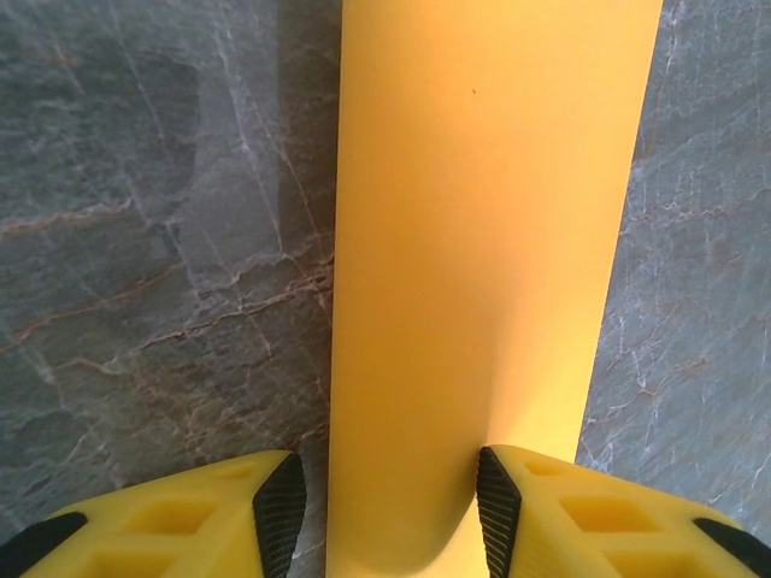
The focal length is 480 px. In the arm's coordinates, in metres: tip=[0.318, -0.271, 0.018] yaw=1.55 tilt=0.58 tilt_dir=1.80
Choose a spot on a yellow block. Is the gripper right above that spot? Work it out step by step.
Yellow block: at (490, 111)
Going straight down, the gripper lands at: (385, 465)
Gap right in the picture ≈ 0.023 m
Gap up in the picture ≈ 0.065 m
Picture right, in the arm's axes = (cos(yaw), sin(yaw)) = (cos(1.55), sin(1.55)) = (0.021, 1.000)
Picture up, in the arm's axes = (-sin(yaw), cos(yaw)) = (-1.000, 0.021)
Move = gap right × picture right + gap up × picture up = 0.023 × (0.021, 1.000) + 0.065 × (-1.000, 0.021) = (-0.065, 0.024) m
Goal = tip + move = (0.318, -0.271) + (-0.065, 0.024) = (0.253, -0.247) m
Length of the move = √((-0.065)² + 0.024²) = 0.069 m
Lined up (within 0.02 m)? 0.069 ≥ 0.02, so no
